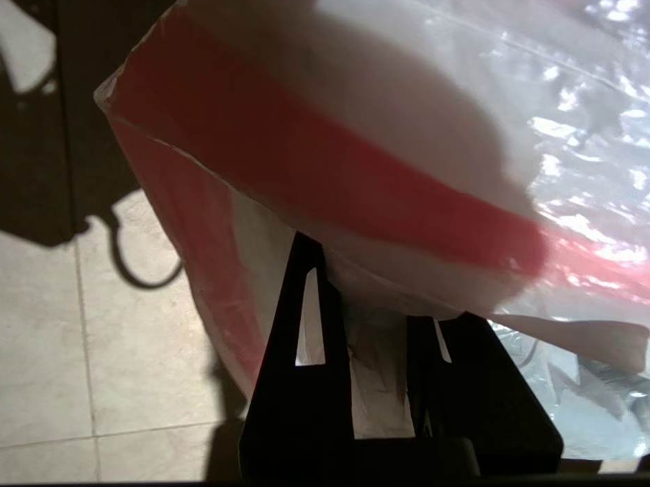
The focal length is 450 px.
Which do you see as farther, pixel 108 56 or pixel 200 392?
pixel 200 392

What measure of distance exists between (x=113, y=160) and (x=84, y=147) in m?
0.02

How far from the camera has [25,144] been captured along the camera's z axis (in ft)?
1.06

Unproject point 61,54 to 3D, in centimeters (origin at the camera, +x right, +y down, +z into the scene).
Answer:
(-18.4, -13.2, 31.4)

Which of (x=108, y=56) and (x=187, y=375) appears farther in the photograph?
(x=187, y=375)

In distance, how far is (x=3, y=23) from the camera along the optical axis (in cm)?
29.8

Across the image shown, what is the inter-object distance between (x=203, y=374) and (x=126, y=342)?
0.254 ft

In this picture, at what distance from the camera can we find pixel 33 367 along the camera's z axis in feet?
1.24

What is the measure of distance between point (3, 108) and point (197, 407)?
0.986 ft

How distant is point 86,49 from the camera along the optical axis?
1.041 ft

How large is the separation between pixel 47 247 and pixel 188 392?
0.597ft

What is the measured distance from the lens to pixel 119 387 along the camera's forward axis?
406 mm

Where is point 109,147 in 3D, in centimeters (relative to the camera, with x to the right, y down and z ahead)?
(-16.4, -7.3, 34.3)

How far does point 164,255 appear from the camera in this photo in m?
0.38

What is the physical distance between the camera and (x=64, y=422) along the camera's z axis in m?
0.40

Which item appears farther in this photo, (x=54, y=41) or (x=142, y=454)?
(x=142, y=454)

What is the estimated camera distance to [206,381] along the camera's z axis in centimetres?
43.2

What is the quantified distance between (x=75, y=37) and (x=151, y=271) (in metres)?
0.18

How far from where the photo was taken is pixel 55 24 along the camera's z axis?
30.8cm

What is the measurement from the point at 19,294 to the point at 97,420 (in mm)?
138

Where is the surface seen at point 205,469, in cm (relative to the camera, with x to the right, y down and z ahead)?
(-12.4, 23.5, 46.5)
